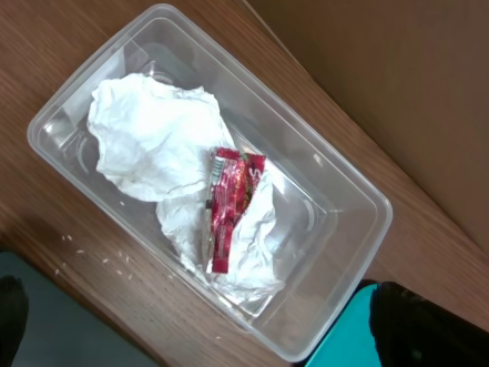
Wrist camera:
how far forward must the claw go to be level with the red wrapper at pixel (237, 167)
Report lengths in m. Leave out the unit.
0.287
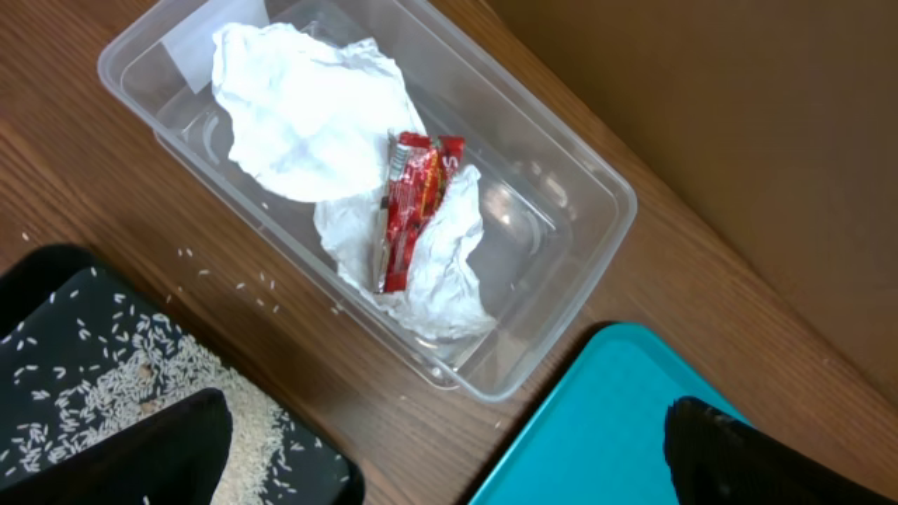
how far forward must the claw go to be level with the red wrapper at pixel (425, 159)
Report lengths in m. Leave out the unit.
0.290
